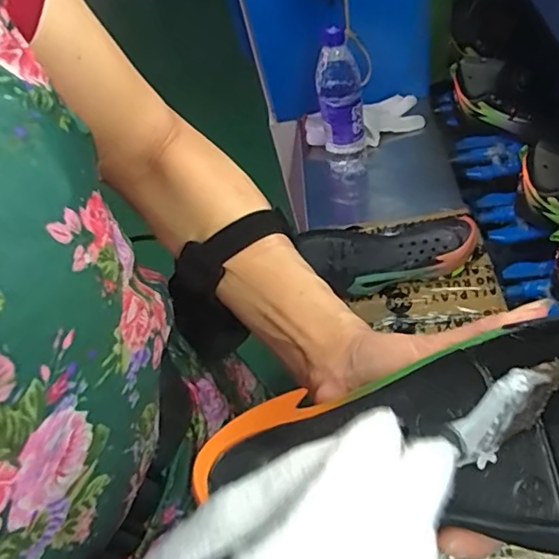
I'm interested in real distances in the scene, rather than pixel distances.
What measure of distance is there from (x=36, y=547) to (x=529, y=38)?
947mm

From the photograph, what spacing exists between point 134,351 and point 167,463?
13.4 cm

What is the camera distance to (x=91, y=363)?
0.235 metres

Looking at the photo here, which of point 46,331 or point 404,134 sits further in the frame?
point 404,134

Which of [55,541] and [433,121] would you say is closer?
[55,541]

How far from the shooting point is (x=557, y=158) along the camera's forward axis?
0.689 meters

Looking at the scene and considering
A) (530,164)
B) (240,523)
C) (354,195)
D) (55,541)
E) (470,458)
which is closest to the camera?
(240,523)

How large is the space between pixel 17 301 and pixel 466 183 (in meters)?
0.795

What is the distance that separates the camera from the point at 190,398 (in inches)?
15.66

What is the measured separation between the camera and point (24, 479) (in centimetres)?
21.7

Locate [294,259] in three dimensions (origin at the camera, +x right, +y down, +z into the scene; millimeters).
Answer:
(11, -13, 356)

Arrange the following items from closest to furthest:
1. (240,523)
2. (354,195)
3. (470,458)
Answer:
(240,523) < (470,458) < (354,195)

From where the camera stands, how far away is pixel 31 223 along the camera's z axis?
0.208 meters

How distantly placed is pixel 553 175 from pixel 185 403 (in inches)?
22.84

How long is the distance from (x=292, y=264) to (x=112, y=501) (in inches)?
6.38

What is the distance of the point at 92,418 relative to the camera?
0.801 ft

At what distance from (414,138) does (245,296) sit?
64.6 centimetres

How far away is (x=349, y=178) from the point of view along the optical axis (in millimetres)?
861

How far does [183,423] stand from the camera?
38.6 cm

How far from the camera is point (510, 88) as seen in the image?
0.828 metres

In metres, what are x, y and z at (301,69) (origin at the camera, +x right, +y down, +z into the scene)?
(0.043, -0.361, 0.939)

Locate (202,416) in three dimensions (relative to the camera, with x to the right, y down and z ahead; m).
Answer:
(-0.051, 0.094, 0.395)

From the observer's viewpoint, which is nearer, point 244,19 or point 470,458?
point 470,458
